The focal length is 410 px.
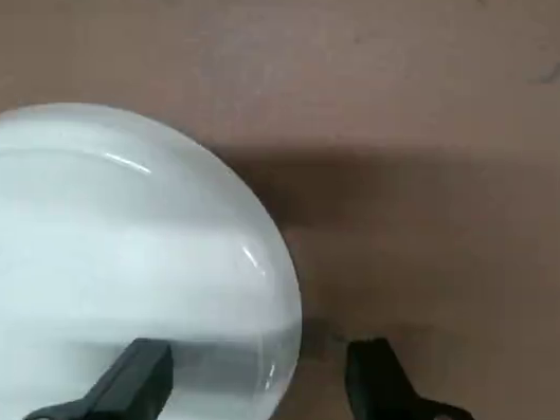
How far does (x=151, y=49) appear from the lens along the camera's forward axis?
6.24 inches

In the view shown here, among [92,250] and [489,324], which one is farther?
[489,324]

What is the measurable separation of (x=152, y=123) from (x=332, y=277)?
95mm

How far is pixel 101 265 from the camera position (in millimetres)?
141

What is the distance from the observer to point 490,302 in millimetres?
170

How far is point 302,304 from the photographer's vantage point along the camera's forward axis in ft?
0.578

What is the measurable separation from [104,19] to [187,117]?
0.157 ft

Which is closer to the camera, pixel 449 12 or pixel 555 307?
pixel 449 12

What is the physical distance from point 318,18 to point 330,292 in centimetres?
10.9

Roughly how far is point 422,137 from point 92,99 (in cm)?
13.1

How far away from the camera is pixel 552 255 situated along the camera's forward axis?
164 millimetres

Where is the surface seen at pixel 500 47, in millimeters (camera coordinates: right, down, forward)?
(82, -60, 150)

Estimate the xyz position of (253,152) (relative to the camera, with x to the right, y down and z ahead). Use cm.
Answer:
(-1.0, -2.3, 16.4)

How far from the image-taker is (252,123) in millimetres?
162

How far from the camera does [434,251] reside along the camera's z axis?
0.167 meters

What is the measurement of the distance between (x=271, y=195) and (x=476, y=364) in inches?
4.62

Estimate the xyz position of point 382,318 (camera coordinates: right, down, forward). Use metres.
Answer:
(0.044, 0.047, 0.175)

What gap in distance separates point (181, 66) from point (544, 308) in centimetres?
17.9

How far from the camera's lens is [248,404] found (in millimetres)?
166

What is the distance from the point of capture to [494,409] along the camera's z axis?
0.180 m
